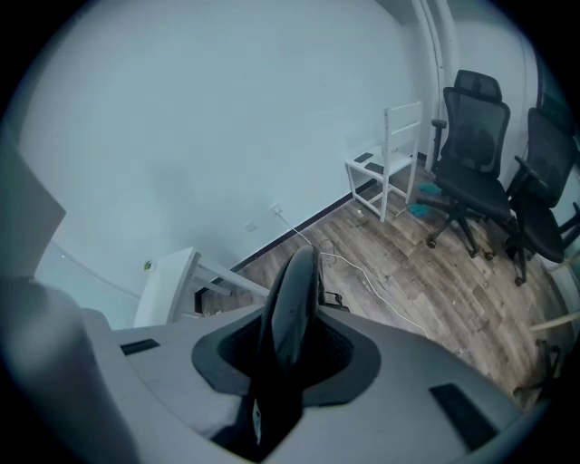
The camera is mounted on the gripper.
Q: what depth is the spot at pixel 391,299 at
No need to be exact. Spell it out.
A: seventy-two centimetres
Q: Out of the spot at pixel 370,244 and the spot at pixel 198,273, which one is the farther away?
A: the spot at pixel 198,273
Q: how much farther is the spot at pixel 349,231 compared to the spot at pixel 183,258
No need to be exact. Spell it out.
A: fifty-eight centimetres
Q: Please identify which of the spot at pixel 256,279 and the spot at pixel 315,126 is nearest the camera.
A: the spot at pixel 315,126
Q: Please compute the straight-line distance between the spot at pixel 349,231 and the spot at pixel 256,279. No need to be exact. Spell it out.
A: ninety-four centimetres
